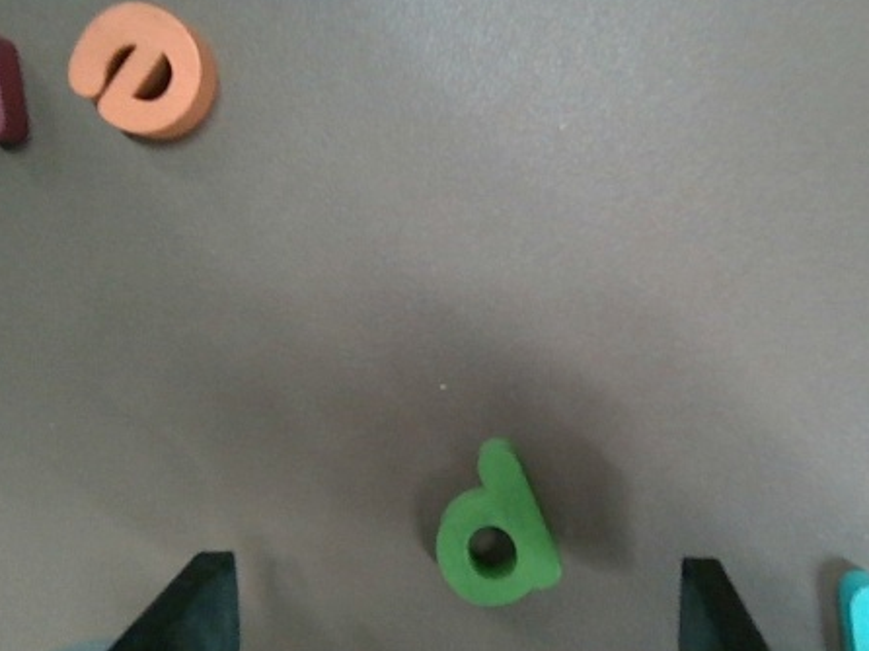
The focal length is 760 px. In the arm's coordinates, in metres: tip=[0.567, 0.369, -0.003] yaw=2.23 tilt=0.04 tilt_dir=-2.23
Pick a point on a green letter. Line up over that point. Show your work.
Green letter: at (493, 533)
Spot straight below the gripper: (465, 575)
Offset right in the picture ~ 0.006 m
Offset up in the picture ~ 0.008 m
Picture right, in the arm's axes = (cos(yaw), sin(yaw)) = (cos(2.23), sin(2.23)) = (-0.612, 0.790)
Picture up, in the arm's axes = (-sin(yaw), cos(yaw)) = (-0.790, -0.612)
Move = offset right * picture right + offset up * picture up = 0.006 * (-0.612, 0.790) + 0.008 * (-0.790, -0.612) = (-0.010, 0.000) m
New position = tip + move = (0.567, 0.369) + (-0.010, 0.000) = (0.557, 0.369) m
Length of the move = sqrt((-0.010)**2 + 0.000**2) = 0.010 m
Lined up to begin with (within 0.02 m)? 0.010 < 0.02, so yes
